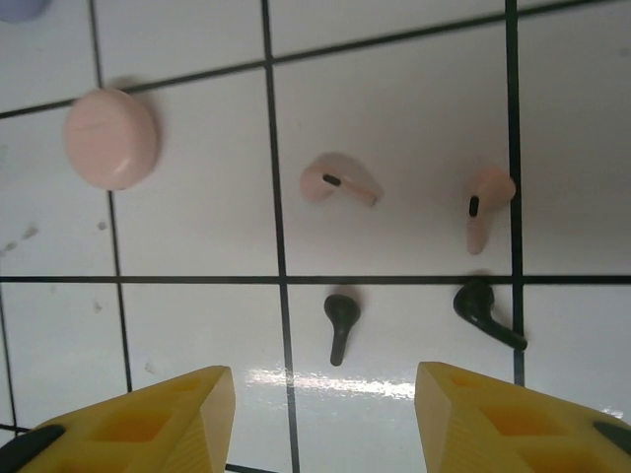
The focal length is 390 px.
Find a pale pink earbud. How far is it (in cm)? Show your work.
Location: (491, 187)
Edges: (467, 232), (503, 169)
Apparent size = sqrt((503 - 467)**2 + (232 - 169)**2) = 73 px
Real size ~ 2.6 cm
Distance from the camera = focal length * real size / apparent size = 390 * 2.6 / 73 = 13.9 cm
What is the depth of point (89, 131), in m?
0.188
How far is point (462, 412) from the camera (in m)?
0.066
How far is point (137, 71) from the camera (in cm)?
19.9
